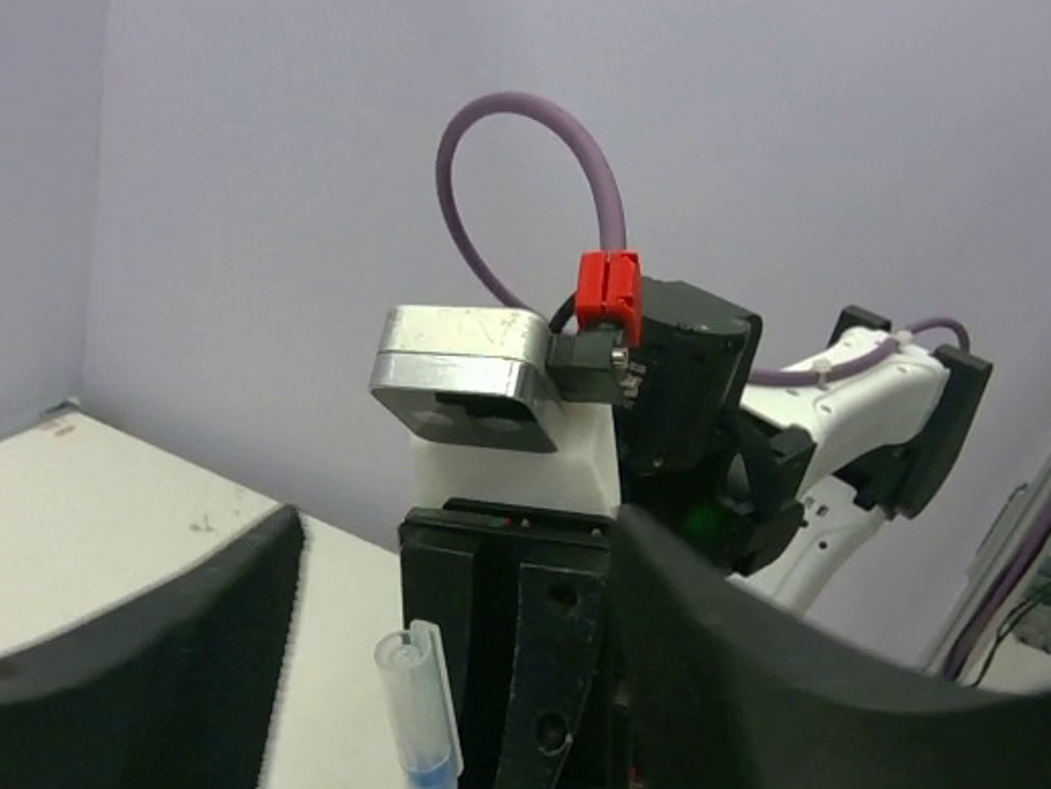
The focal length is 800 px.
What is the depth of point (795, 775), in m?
0.069
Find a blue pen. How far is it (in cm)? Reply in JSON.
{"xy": [419, 643], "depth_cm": 20.1}
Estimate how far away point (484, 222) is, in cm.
79.5
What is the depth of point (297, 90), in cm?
81.0
